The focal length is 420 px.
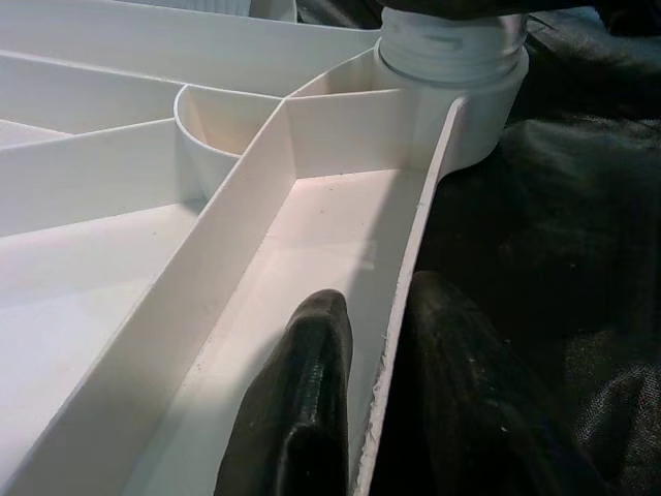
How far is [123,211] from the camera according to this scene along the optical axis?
167 mm

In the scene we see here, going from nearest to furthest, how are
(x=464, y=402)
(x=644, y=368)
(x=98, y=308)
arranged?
1. (x=464, y=402)
2. (x=644, y=368)
3. (x=98, y=308)

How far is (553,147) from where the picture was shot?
17.5 centimetres

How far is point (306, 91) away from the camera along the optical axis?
0.164 metres

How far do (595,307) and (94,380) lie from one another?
0.417 ft

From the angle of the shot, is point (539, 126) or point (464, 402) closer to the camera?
point (464, 402)

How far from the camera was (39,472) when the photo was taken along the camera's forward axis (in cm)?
7.1

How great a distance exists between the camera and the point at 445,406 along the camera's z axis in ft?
0.212

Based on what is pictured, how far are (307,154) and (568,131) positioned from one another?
0.113 metres

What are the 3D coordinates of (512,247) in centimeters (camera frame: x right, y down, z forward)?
(5.8, 0.0, 13.8)

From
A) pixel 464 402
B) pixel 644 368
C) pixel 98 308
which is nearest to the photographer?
pixel 464 402

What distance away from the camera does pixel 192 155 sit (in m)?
0.158

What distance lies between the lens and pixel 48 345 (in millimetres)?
129

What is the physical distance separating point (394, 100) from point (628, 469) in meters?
0.125

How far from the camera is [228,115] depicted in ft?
0.557

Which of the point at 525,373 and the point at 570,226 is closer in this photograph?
the point at 525,373

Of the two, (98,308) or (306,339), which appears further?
(98,308)

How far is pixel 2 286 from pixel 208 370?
0.086 metres

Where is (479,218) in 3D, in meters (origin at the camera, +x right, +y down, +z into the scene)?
(0.052, -0.010, 0.149)

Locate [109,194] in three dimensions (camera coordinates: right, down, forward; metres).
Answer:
(-0.087, -0.021, 0.162)

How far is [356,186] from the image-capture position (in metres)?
0.172

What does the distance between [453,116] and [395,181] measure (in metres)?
0.037
